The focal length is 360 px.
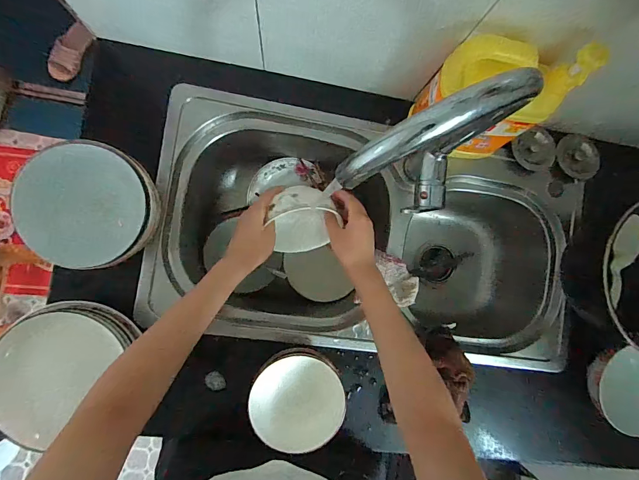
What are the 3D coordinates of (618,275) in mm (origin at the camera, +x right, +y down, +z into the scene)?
(502, 60, 576)

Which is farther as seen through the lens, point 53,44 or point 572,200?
point 53,44

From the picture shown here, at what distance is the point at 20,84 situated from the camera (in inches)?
50.72

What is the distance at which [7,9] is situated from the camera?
117.2 cm

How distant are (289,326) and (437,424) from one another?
289 millimetres

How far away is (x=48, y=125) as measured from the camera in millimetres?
1420

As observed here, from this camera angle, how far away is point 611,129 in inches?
31.53

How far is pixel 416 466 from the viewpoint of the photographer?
0.372 metres

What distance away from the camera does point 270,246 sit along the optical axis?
0.514 m

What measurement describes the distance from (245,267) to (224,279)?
0.036 metres

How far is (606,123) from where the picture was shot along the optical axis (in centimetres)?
80.5

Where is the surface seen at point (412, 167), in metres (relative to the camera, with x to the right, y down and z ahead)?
(0.154, -0.119, 0.584)

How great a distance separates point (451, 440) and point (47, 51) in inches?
66.06

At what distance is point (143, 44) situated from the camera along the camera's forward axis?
1.790 ft

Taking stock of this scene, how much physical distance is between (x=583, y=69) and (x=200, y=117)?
51.6 cm

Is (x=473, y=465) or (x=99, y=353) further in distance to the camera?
(x=99, y=353)

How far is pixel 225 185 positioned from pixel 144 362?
1.407 ft

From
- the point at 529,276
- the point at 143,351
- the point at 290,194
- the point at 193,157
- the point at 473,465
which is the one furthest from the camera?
the point at 529,276

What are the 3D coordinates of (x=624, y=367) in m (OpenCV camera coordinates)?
(0.533, 0.222, 0.598)

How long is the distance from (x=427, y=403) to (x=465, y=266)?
0.452 metres

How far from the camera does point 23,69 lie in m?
1.275

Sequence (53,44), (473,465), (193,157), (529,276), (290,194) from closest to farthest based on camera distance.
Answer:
1. (473,465)
2. (290,194)
3. (193,157)
4. (529,276)
5. (53,44)
